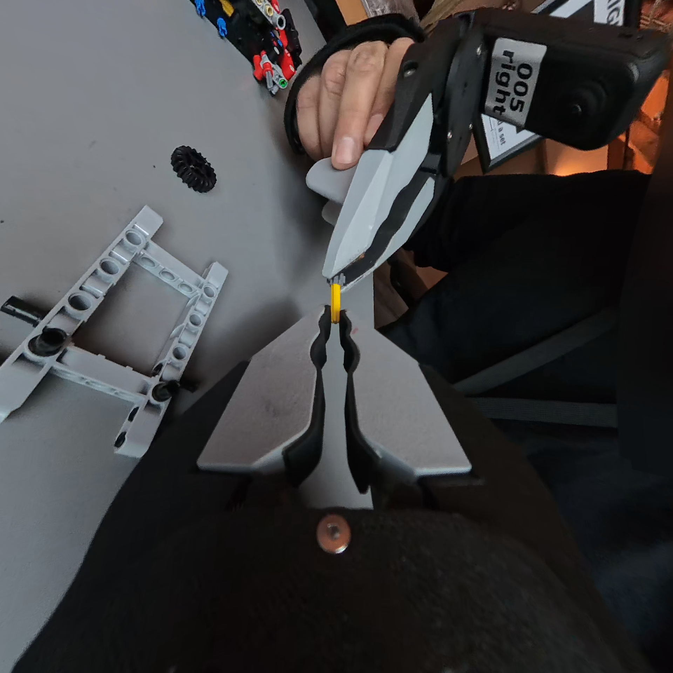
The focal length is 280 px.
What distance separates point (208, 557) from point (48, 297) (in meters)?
0.090

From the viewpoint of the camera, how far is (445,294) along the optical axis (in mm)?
322

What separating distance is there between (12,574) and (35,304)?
68mm

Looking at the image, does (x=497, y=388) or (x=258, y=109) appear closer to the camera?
(x=258, y=109)

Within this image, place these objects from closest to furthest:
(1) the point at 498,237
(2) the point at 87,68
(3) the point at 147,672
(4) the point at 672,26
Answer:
1. (3) the point at 147,672
2. (2) the point at 87,68
3. (1) the point at 498,237
4. (4) the point at 672,26

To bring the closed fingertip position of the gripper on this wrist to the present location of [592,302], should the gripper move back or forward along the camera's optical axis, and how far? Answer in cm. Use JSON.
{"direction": "forward", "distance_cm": 8.7}

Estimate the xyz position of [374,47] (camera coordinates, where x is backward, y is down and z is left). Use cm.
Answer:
(-15.3, -15.6, -2.1)

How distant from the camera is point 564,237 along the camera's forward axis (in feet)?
0.900

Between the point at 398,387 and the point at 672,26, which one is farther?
the point at 672,26

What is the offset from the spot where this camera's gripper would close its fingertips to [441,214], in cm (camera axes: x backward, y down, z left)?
(-23.2, -15.1, -14.3)

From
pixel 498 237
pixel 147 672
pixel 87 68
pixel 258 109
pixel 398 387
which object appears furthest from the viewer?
pixel 498 237

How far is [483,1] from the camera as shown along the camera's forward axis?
2.922 metres

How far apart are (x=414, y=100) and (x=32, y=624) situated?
21.6cm

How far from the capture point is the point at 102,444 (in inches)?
3.37

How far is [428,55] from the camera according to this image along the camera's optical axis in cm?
12.8

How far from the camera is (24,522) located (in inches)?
2.72

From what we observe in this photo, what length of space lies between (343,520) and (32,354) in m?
0.088

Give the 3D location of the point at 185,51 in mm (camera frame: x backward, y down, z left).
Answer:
(-169, -171, 90)

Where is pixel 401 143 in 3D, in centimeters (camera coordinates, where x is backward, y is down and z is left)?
(-13.5, -9.2, -3.1)

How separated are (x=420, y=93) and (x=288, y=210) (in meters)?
0.112

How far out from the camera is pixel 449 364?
29.2 centimetres

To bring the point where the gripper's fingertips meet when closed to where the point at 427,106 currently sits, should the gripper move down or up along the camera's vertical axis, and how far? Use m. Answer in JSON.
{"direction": "up", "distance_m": 0.100}

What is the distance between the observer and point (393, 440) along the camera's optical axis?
0.070 meters

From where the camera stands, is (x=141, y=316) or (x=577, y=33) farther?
(x=577, y=33)

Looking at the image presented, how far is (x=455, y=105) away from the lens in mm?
155

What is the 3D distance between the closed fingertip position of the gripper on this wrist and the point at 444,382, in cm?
7.9

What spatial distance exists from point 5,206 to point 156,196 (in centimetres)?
5.1
